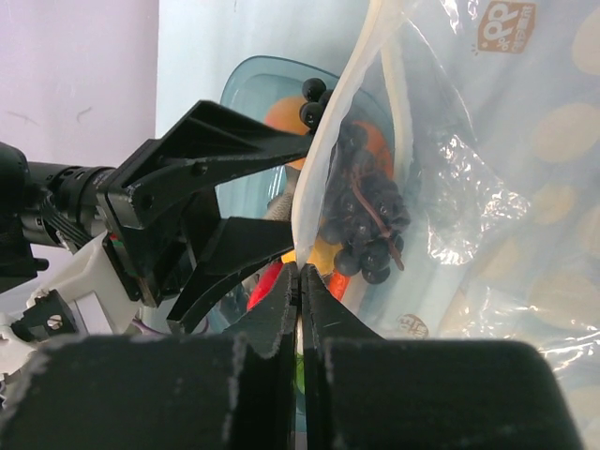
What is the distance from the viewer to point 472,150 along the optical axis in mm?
281

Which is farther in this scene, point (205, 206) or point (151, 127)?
point (151, 127)

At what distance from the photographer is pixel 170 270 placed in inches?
9.00

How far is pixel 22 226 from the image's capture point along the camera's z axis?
21.9cm

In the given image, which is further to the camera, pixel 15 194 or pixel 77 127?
pixel 77 127

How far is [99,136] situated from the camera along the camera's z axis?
71.8 centimetres

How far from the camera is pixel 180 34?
0.595 m

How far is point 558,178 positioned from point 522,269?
0.233 feet

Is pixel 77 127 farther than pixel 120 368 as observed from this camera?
Yes

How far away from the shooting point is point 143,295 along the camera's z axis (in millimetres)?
218

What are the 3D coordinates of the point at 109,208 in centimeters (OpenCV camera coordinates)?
(-9.3, -0.6, 17.8)

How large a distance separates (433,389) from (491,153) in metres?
0.284

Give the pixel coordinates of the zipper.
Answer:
[308,188]

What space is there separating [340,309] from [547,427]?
6.8cm

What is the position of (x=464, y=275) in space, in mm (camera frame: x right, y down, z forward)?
(135, 45, 300)

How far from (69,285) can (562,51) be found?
32.5 cm

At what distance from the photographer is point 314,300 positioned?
10.2 centimetres

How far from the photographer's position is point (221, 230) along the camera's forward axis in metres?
0.276
